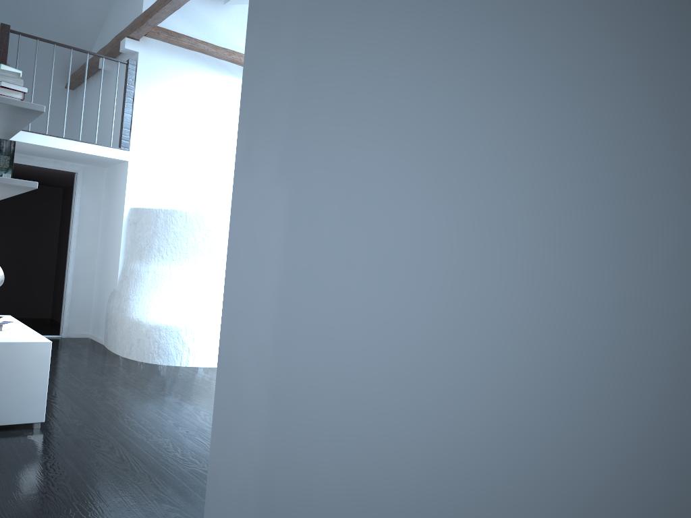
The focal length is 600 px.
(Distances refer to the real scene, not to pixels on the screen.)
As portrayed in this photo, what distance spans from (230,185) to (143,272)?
66.5 inches

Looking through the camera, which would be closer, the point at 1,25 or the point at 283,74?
the point at 283,74

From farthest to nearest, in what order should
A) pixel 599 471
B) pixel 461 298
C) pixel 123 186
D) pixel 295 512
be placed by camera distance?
pixel 123 186, pixel 295 512, pixel 461 298, pixel 599 471

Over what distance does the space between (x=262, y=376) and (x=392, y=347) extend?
0.25 metres

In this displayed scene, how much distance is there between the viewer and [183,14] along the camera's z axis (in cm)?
708

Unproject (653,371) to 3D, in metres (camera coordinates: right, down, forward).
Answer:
(0.20, 0.07, 0.38)

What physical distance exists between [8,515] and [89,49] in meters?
7.63

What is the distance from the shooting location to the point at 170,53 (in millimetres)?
7004

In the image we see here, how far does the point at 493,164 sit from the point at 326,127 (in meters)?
0.26

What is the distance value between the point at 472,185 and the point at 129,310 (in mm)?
6216

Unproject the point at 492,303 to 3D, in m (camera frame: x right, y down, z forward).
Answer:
(0.12, 0.04, 0.49)

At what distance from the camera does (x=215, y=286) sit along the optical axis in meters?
6.25

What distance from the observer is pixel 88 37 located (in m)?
8.23

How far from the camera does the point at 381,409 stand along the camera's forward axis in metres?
0.58

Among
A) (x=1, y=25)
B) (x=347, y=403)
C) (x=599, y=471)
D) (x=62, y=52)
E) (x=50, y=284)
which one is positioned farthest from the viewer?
(x=50, y=284)

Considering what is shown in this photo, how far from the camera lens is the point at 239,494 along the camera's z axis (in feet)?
2.57

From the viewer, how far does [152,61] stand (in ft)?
22.6

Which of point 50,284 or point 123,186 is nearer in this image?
point 123,186

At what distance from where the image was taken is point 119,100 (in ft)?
23.7

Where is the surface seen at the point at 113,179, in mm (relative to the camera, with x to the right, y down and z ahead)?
(-2767, -947, 7144)

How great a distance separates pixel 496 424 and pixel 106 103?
8.12 meters

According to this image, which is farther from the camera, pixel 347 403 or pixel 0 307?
pixel 0 307

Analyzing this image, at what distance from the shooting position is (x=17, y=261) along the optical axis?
883 cm
